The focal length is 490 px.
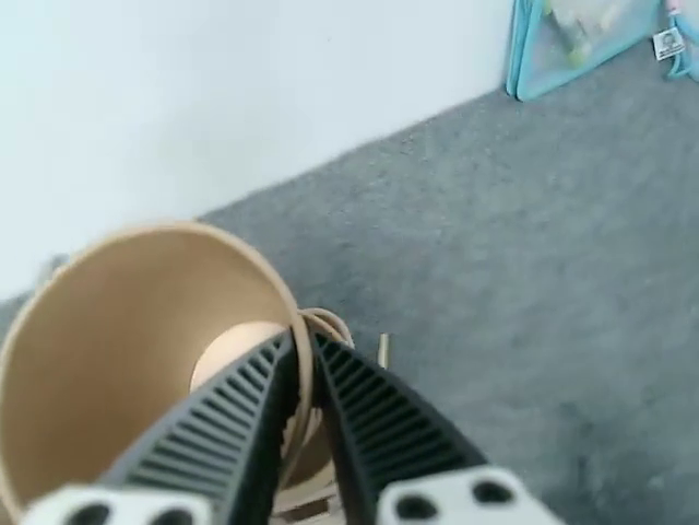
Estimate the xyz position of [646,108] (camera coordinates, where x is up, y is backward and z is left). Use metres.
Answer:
(0.148, -0.464, -0.279)

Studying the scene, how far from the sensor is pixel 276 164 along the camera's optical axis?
0.489m

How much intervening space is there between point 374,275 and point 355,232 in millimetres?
45

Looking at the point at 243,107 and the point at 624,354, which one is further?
the point at 243,107

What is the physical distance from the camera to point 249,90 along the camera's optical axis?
0.420 m

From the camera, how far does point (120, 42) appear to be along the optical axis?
13.74 inches

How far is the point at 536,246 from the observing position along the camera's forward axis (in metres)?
0.398

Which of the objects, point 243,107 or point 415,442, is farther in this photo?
point 243,107

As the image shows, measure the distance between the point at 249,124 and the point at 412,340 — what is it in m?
0.242

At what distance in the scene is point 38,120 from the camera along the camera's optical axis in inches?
14.28

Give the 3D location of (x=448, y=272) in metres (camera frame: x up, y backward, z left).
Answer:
(-0.005, -0.392, -0.079)

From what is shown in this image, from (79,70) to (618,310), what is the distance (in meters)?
0.426

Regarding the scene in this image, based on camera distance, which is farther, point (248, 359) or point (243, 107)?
point (243, 107)

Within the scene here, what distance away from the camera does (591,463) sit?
12.44 inches

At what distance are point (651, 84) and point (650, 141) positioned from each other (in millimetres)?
77

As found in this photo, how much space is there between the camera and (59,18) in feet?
1.045

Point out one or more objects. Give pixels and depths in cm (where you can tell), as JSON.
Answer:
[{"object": "light blue bag", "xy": [590, 37], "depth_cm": 48.4}, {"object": "tan paper cup", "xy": [132, 329]}]

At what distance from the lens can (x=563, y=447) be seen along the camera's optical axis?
1.056 feet
